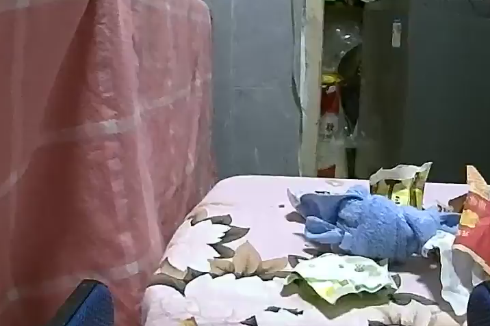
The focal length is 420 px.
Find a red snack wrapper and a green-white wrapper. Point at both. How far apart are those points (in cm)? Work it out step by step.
Red snack wrapper: at (481, 234), depth ≈ 29.2 cm
Green-white wrapper: at (339, 278), depth ≈ 28.7 cm
Gap across the image ≈ 11.4 cm
Depth gap = 29.2 − 28.7 = 0.5 cm
Distance = √(gap across the image² + depth gap²) = √(11.4² + 0.5²) = 11.4 cm
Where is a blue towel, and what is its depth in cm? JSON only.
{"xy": [367, 227], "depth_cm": 32.8}
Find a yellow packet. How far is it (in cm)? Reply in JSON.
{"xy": [401, 186], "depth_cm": 39.5}
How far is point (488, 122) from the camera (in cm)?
138.4
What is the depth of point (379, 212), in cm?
32.8
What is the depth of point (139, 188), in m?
0.307
